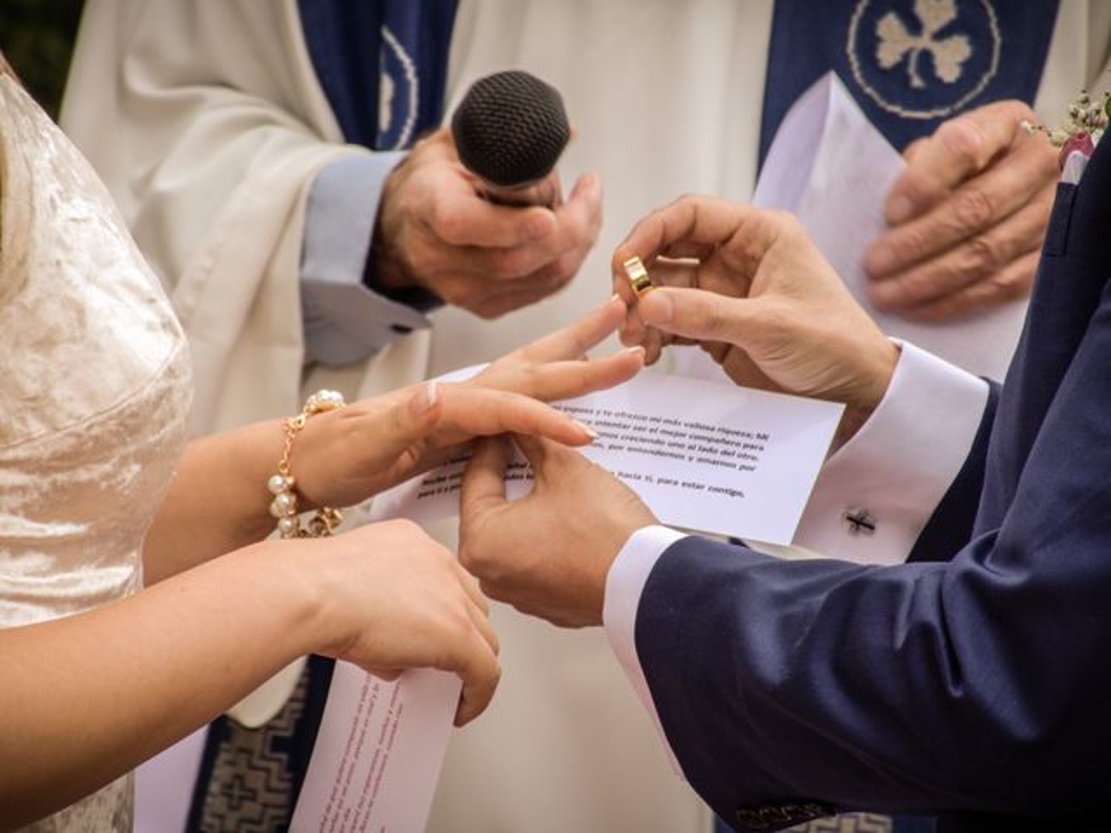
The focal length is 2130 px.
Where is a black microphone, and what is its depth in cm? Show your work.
Pixel: (512, 137)
Opposite edges: (499, 73), (526, 203)
Apparent size = √((526 − 499)² + (203 − 73)²) = 133 px
Real size ≈ 6.1 cm
Distance from the camera = focal length × real size / apparent size = 2130 × 6.1 / 133 = 97.7 cm
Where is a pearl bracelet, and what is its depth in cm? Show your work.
Pixel: (289, 481)
Opposite edges: (295, 537), (313, 394)
Apparent size = √((313 − 295)² + (537 − 394)²) = 144 px
Real size ≈ 6.6 cm
Distance from the camera = focal length × real size / apparent size = 2130 × 6.6 / 144 = 97.6 cm
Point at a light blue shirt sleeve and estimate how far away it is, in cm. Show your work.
Pixel: (344, 264)
Opposite edges: (346, 157), (348, 361)
Apparent size = √((348 − 346)² + (361 − 157)²) = 204 px
Real size ≈ 11.1 cm
Distance from the camera = focal length × real size / apparent size = 2130 × 11.1 / 204 = 115.9 cm
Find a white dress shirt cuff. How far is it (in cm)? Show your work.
Pixel: (627, 609)
Opposite edges: (634, 533), (677, 773)
Apparent size = √((677 − 634)² + (773 − 533)²) = 244 px
Real size ≈ 10.2 cm
Distance from the camera = focal length × real size / apparent size = 2130 × 10.2 / 244 = 89.0 cm
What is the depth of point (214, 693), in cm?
78.0
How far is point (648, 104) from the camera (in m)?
1.203
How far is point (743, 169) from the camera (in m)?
1.205
